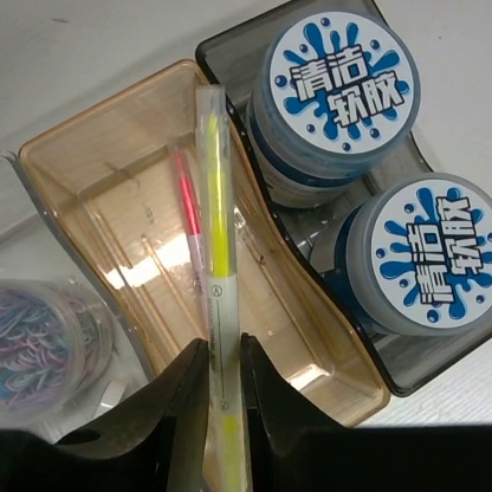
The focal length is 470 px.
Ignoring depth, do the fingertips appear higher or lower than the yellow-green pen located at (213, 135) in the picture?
The fingertips are lower in the picture.
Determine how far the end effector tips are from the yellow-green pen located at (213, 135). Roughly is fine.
It measures 6 cm.
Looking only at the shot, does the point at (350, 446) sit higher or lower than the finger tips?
In the shot, the point at (350, 446) appears lower than the finger tips.
